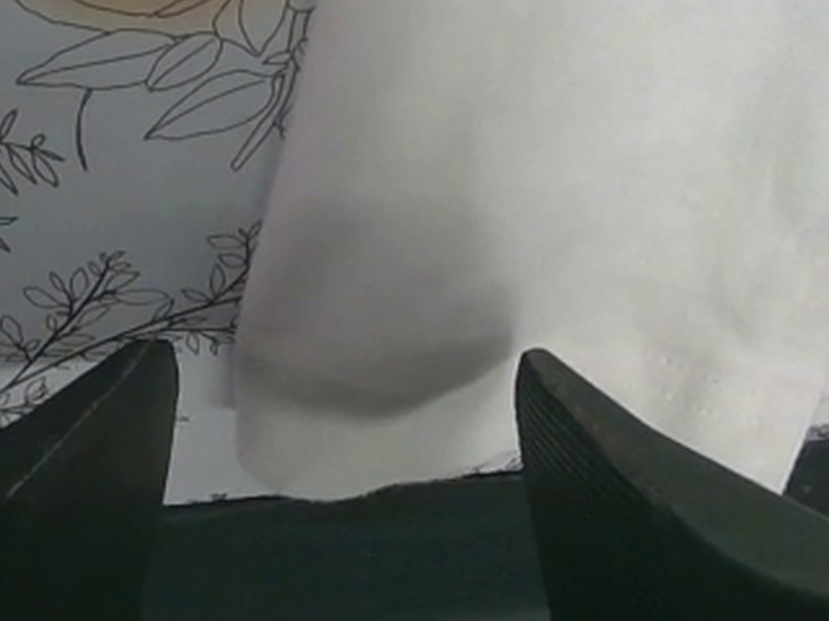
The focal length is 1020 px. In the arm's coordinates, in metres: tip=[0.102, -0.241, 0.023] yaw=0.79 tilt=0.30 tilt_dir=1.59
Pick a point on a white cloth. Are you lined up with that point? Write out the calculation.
White cloth: at (747, 76)
Going straight down, the gripper lands at: (324, 331)
Error right in the image ~ 0.060 m
Error up in the image ~ 0.037 m
Image right, in the arm's axes = (cos(yaw), sin(yaw)) = (cos(0.79), sin(0.79)) = (0.704, 0.710)
Image up, in the arm's axes = (-sin(yaw), cos(yaw)) = (-0.710, 0.704)
Move = error right * image right + error up * image up = 0.060 * (0.704, 0.710) + 0.037 * (-0.710, 0.704) = (0.016, 0.069) m
New position = tip + move = (0.102, -0.241) + (0.016, 0.069) = (0.118, -0.172) m
Distance to move = sqrt(0.016**2 + 0.069**2) = 0.071 m
Lined up (within 0.02 m)? 0.071 >= 0.02, so no
